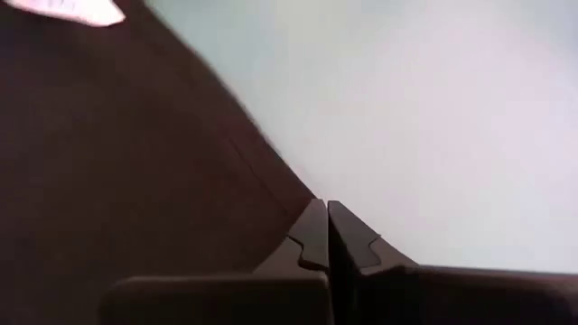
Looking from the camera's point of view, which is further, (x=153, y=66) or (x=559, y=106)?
(x=559, y=106)

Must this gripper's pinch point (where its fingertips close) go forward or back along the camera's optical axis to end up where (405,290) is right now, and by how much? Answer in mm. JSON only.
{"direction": "back", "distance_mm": 67}

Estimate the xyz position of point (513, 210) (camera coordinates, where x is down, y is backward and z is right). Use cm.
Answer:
(2.8, -17.5, 13.3)

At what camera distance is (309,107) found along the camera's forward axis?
165 millimetres

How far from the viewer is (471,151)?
0.18 metres

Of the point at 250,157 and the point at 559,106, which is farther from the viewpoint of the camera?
the point at 559,106

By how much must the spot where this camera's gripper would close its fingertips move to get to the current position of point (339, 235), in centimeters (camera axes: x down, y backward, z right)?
(0.0, 3.2, 0.2)

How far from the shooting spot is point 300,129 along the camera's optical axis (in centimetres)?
15.8

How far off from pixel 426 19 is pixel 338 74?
0.10 m

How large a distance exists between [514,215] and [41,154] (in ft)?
0.80

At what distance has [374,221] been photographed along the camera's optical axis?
0.15 m

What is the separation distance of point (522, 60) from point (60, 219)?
31.9 centimetres

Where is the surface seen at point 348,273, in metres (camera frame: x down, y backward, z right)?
(0.026, -0.069, 0.013)

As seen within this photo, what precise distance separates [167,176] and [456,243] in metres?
0.15

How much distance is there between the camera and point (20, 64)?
12.4 centimetres

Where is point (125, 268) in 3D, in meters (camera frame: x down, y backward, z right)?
(0.040, -0.112, -0.064)

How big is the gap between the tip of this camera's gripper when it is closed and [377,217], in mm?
52

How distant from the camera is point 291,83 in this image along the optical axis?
16.8cm

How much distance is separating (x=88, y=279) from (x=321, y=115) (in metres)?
0.13

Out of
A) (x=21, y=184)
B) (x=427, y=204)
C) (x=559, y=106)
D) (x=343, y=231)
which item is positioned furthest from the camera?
(x=559, y=106)

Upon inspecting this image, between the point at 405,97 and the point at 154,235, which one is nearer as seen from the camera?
the point at 154,235

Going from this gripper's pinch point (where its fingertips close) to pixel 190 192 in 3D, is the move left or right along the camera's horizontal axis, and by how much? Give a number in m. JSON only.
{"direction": "left", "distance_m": 0.055}

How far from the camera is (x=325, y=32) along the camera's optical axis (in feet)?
0.62

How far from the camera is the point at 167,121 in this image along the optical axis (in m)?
0.13

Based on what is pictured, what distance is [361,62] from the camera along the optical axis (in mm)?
189

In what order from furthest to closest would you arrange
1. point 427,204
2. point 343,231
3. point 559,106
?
point 559,106
point 427,204
point 343,231
